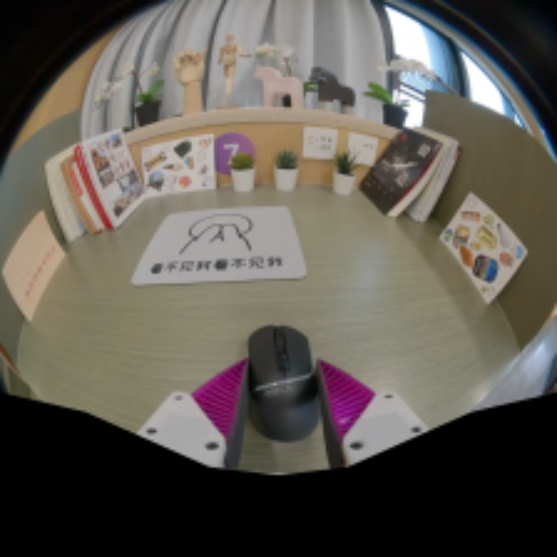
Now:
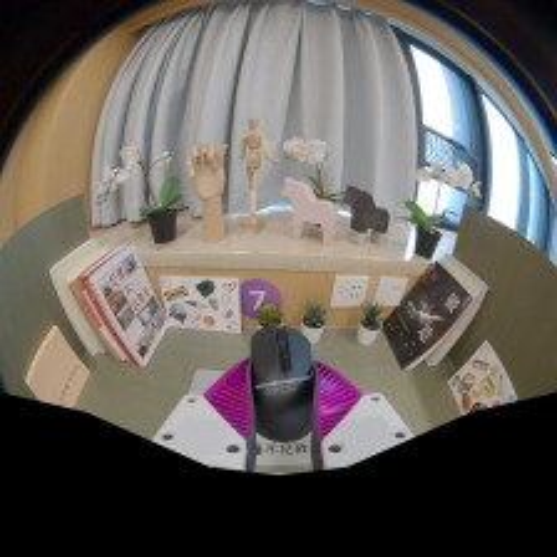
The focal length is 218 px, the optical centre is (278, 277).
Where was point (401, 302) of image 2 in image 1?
[375, 162]
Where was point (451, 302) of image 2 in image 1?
[423, 149]
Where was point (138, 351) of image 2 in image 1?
[113, 210]
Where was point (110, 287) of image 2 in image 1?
[97, 151]
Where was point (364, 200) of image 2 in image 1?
[329, 79]
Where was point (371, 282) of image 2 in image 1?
[341, 136]
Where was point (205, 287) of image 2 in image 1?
[182, 148]
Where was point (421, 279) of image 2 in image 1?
[392, 142]
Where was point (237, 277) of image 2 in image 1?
[212, 133]
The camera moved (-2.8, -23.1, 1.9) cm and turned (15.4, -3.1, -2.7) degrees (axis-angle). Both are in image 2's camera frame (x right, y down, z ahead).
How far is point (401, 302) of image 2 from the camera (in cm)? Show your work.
Match in image 1: (375, 162)
Lens distortion: too large to triangulate
Depth by eye ≈ 52.9 cm
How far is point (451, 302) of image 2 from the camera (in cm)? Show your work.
Match in image 1: (423, 149)
Lens distortion: too large to triangulate
Depth by eye ≈ 37.4 cm
